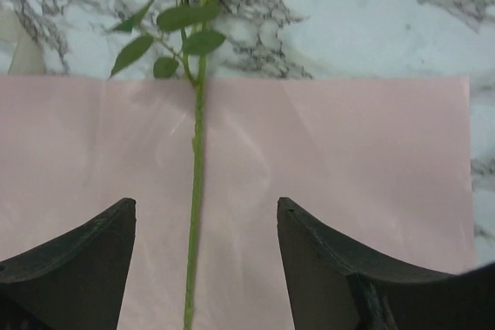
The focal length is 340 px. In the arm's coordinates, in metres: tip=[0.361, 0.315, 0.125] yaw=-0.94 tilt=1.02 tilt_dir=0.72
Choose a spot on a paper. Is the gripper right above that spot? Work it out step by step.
Paper: pixel (39, 152)
Going straight down, the gripper lands at: (231, 208)
Gap right in the picture ≈ -0.158 m
Gap up in the picture ≈ 0.047 m
Picture right, in the arm's axes = (cos(yaw), sin(yaw)) = (cos(-0.94), sin(-0.94)) = (0.590, -0.808)
Picture up, in the arm's axes = (-sin(yaw), cos(yaw)) = (0.808, 0.590)
Move = gap right · picture right + gap up · picture up = -0.158 · (0.590, -0.808) + 0.047 · (0.808, 0.590) = (-0.055, 0.155) m
Target = tip + move = (0.361, 0.315) + (-0.055, 0.155) = (0.306, 0.470) m
Distance to move = √((-0.055)² + 0.155²) = 0.164 m
Lined up (within 0.02 m)? 0.164 ≥ 0.02, so no
